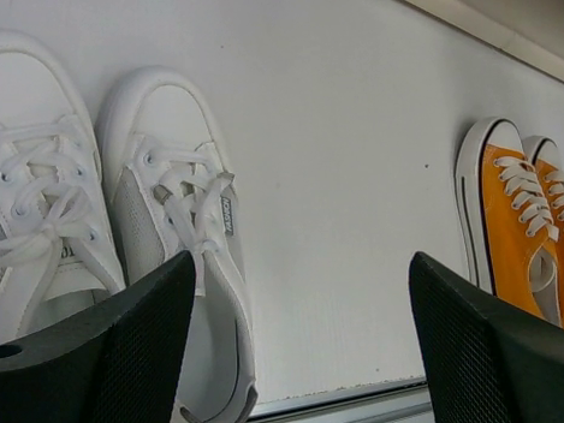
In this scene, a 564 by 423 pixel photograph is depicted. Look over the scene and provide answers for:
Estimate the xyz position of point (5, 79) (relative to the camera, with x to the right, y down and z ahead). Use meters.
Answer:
(-0.144, -0.069, 0.253)

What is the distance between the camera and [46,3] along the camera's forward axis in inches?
12.66

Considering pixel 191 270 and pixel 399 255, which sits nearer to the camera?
pixel 191 270

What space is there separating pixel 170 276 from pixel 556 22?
0.752m

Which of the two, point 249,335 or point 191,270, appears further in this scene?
point 249,335

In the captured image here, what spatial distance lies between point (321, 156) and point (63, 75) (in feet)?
0.702

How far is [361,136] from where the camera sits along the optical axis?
0.445 m

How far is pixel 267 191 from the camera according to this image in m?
0.379

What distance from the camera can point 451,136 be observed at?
518mm

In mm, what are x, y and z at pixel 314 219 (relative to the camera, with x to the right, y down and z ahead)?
(28, 7, 397)

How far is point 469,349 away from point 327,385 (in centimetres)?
29.6

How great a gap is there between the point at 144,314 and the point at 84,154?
0.570 feet

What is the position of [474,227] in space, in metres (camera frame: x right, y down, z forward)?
(0.203, 0.017, 0.486)

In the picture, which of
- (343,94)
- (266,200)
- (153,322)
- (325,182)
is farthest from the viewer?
(343,94)

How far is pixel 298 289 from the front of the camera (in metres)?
0.376

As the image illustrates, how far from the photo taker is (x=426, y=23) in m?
0.536

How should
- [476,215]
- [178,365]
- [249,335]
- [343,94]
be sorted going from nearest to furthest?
[178,365]
[249,335]
[343,94]
[476,215]

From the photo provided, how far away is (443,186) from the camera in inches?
19.42

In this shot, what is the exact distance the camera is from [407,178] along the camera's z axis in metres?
0.466

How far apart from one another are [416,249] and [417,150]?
0.105 metres

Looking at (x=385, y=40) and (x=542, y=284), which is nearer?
(x=542, y=284)

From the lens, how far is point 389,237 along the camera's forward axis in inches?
17.22

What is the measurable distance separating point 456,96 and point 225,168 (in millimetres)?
344
